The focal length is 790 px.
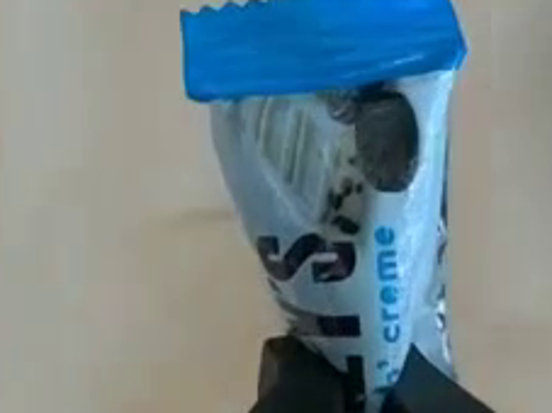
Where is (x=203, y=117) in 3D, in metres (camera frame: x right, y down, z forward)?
(-0.019, -0.023, 0.211)

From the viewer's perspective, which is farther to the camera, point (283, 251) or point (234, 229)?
point (234, 229)

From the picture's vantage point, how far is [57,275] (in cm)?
20.3

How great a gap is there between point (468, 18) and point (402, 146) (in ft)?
0.480

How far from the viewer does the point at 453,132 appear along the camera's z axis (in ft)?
0.694

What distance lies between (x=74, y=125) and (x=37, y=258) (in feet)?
0.118

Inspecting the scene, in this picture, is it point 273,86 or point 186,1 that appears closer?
point 273,86

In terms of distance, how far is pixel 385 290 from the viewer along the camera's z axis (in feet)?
0.287

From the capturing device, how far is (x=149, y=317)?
0.201 meters

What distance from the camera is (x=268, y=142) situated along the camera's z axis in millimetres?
85

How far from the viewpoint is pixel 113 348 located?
200 millimetres

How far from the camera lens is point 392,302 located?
3.45 inches

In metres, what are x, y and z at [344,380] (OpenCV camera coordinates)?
(0.008, 0.020, 0.090)

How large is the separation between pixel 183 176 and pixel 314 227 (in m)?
0.125

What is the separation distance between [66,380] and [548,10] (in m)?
0.161

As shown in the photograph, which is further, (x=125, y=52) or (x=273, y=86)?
(x=125, y=52)

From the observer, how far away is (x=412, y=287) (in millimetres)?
89

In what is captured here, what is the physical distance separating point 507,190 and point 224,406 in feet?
0.304

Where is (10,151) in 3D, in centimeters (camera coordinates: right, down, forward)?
(-6.9, -1.4, 20.8)

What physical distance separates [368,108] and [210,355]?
0.426ft

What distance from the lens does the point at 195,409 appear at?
0.198 meters
